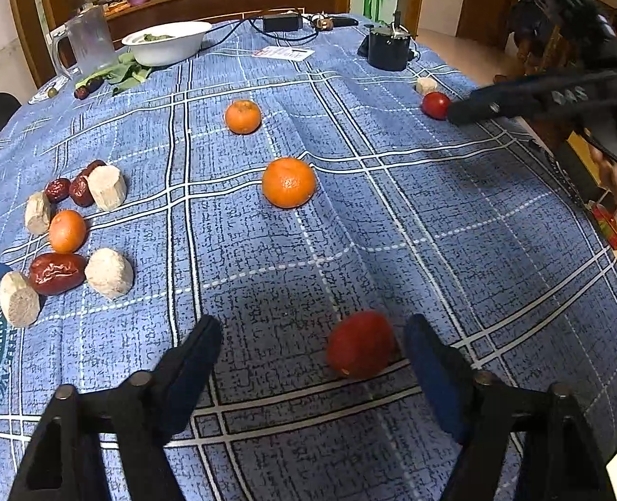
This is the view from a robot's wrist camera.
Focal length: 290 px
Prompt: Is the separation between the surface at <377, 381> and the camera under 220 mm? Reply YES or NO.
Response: YES

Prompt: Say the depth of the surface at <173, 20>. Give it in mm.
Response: 676

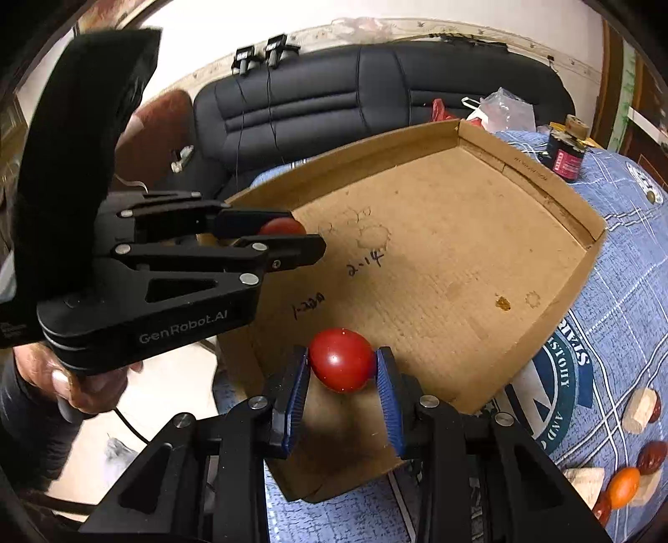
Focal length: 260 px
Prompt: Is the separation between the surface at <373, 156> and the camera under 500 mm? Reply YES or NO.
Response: YES

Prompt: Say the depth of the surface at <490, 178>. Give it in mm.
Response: 216

